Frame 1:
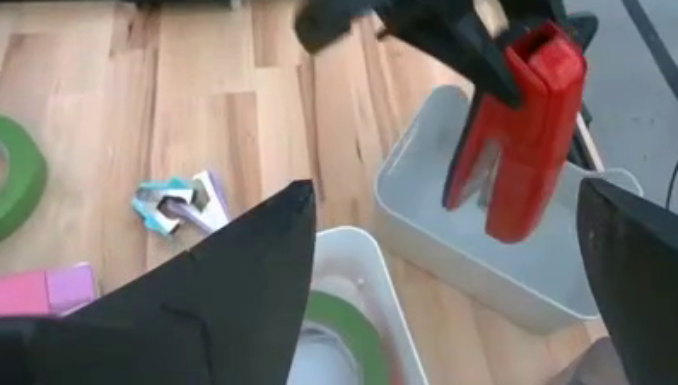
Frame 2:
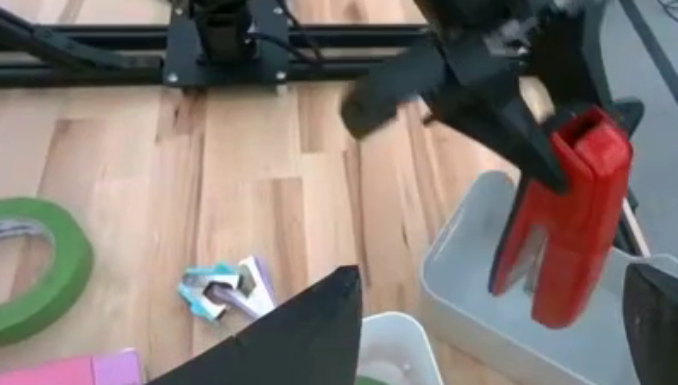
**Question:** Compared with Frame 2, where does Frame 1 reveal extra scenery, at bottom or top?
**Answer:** Bottom

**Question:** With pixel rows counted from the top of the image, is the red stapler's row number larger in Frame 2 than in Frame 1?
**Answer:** Yes

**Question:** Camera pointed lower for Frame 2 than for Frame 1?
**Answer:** No

